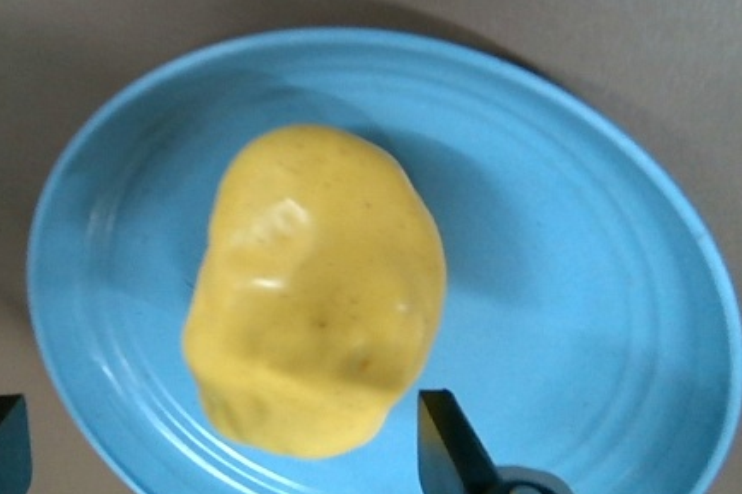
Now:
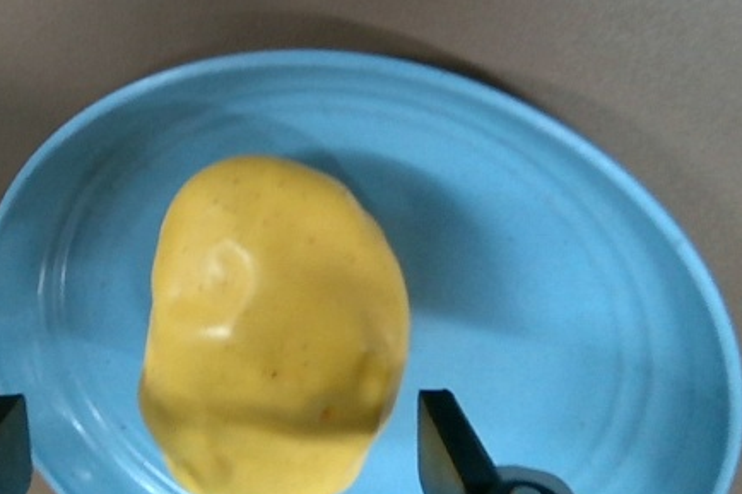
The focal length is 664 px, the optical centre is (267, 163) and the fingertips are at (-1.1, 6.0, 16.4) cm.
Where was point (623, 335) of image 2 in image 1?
[633, 323]
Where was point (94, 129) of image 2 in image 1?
[160, 91]
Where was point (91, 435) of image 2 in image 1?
[119, 381]
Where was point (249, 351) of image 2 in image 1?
[302, 301]
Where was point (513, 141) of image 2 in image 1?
[554, 132]
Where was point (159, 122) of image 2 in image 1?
[219, 88]
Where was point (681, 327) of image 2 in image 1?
[688, 319]
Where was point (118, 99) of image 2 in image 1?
[189, 64]
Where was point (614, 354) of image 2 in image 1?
[623, 341]
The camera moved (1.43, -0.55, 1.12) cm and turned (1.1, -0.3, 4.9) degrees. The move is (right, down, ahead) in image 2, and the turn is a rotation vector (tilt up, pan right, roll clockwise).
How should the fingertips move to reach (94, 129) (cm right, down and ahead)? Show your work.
Same point in image 1: (160, 91)
Lens distortion: small
Corrected for the turn = (160, 91) rotated by (-1.1, 0.3, -4.9) degrees = (159, 113)
Disparity in x = 159 − 94 = 65 px
Pixels from centre = 159 − 267 = -108 px
Depth = (focal length × move right − pixels from centre × move ahead) / disparity = (664 × 1.43 − (-108) × 1.12) / 65 = (949.52 − (-120.96)) / 65 = 1070.48 / 65 = 16.5 cm
Right of the camera = (x − centre x) × depth / focal length = (94 − 267) × 16.5 / 664 = -4.3 cm
Down from the camera = (y − centre y) × depth / focal length = (129 − 163) × 16.5 / 664 = -0.8 cm
Offset = (right, down, depth) − fingertips = (-4.3, -0.8, 16.5) − (-1.1, 6.0, 16.4) = (-3.2, -6.8, 0.1) cm
Between the fingers? no
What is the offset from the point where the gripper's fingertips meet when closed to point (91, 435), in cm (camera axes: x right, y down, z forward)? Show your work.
Same point in image 1: (119, 381)
Lens distortion: small
Corrected for the turn = (119, 381) rotated by (-1.1, 0.3, -4.9) degrees = (141, 407)
Disparity in x = 141 − 91 = 50 px
Pixels from centre = 141 − 267 = -126 px
Depth = (focal length × move right − pixels from centre × move ahead) / disparity = (664 × 1.43 − (-126) × 1.12) / 50 = (949.52 − (-141.12)) / 50 = 1090.64 / 50 = 21.8 cm
Right of the camera = (x − centre x) × depth / focal length = (91 − 267) × 21.8 / 664 = -5.8 cm
Down from the camera = (y − centre y) × depth / focal length = (435 − 163) × 21.8 / 664 = 8.9 cm
Offset = (right, down, depth) − fingertips = (-5.8, 8.9, 21.8) − (-1.1, 6.0, 16.4) = (-4.7, 2.9, 5.4) cm
Between the fingers? no
